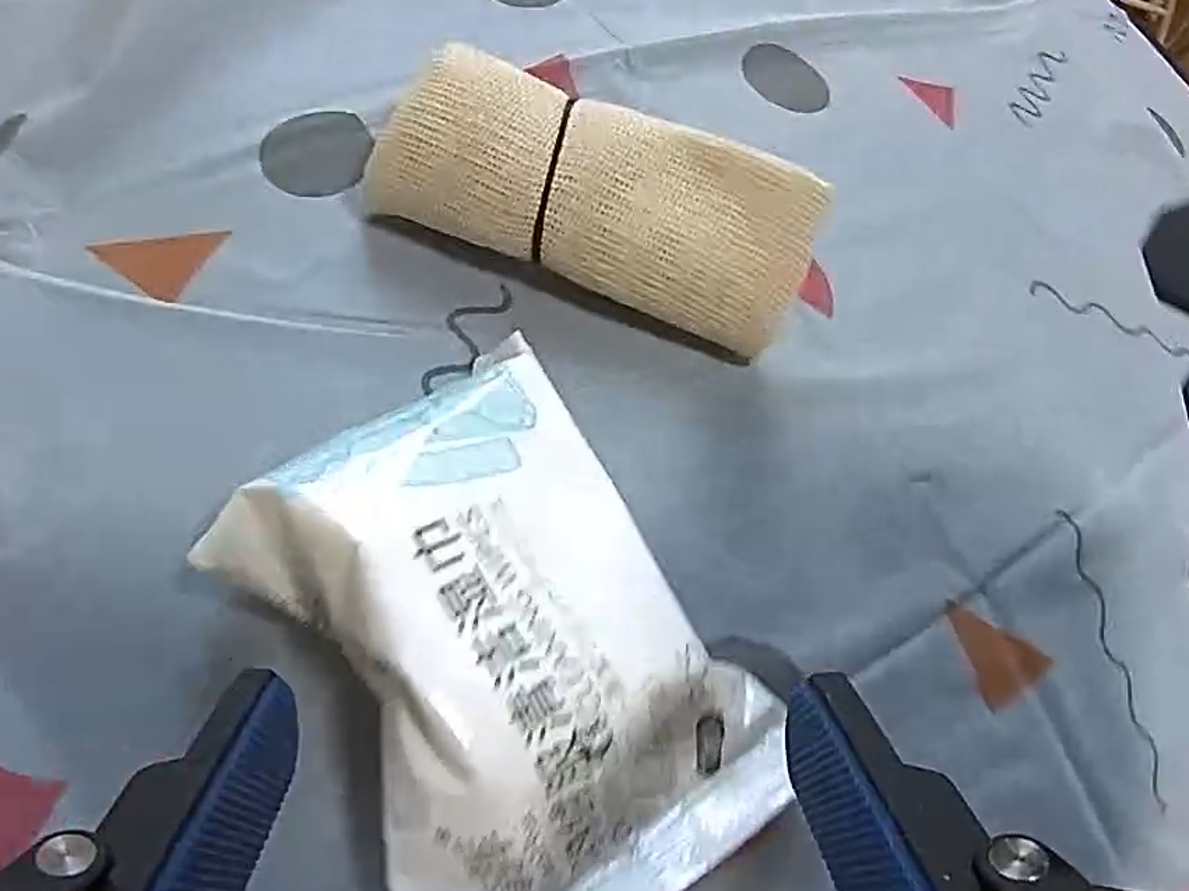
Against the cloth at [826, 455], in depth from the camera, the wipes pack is closer.
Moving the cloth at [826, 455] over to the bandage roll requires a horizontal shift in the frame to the left.
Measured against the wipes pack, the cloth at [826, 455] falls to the right in the image.
